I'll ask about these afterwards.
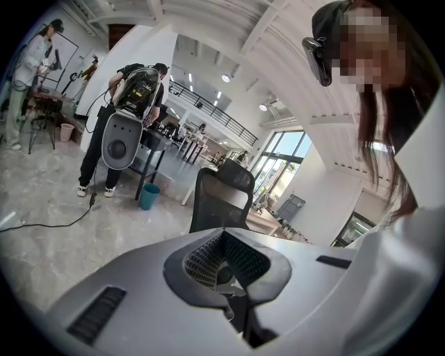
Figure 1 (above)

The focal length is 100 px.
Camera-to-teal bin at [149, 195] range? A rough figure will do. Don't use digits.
one hundred ten centimetres
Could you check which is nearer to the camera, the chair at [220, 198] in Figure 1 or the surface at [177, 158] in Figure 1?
the chair at [220, 198] in Figure 1
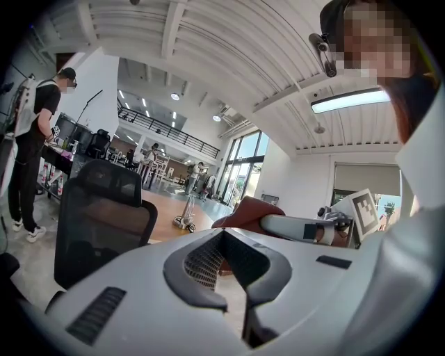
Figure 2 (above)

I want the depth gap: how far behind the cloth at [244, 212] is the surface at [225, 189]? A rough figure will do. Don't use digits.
six hundred one centimetres
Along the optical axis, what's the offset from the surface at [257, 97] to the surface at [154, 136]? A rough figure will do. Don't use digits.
three hundred eighty-four centimetres
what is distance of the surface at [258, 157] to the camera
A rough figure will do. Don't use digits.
four hundred eighty-seven centimetres
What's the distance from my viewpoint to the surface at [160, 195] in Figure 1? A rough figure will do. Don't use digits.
one hundred sixty-four centimetres
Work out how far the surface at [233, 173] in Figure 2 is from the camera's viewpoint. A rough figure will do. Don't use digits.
six hundred twelve centimetres
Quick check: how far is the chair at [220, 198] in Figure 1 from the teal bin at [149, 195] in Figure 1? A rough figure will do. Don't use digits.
ninety-four centimetres
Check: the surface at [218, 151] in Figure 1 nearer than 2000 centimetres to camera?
yes
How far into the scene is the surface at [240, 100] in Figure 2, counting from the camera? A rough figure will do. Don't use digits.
one hundred eighty-four centimetres
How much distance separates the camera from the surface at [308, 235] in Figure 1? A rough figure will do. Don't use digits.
two hundred forty centimetres
